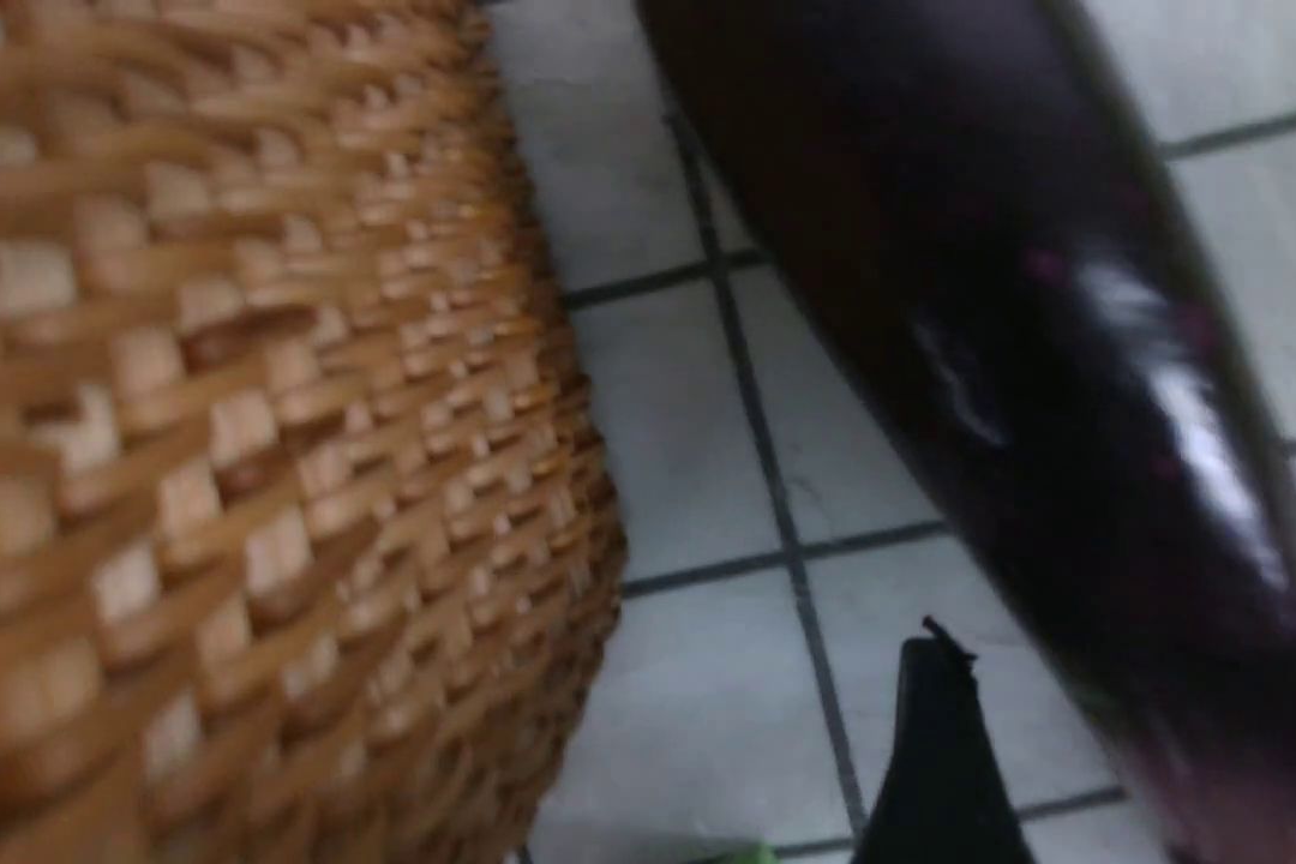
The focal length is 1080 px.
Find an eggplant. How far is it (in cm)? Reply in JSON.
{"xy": [916, 124], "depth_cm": 9.6}
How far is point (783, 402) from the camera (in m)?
0.155
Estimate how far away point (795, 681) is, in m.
0.158
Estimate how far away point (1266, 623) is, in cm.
10.6
